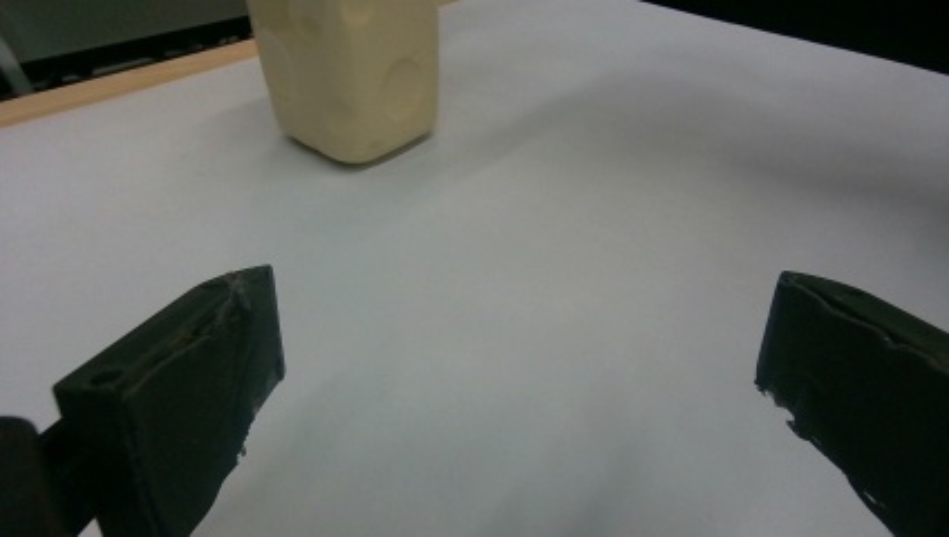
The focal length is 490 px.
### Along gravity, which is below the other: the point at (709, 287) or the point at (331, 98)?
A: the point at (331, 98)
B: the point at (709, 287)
B

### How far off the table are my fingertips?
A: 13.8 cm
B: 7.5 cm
B

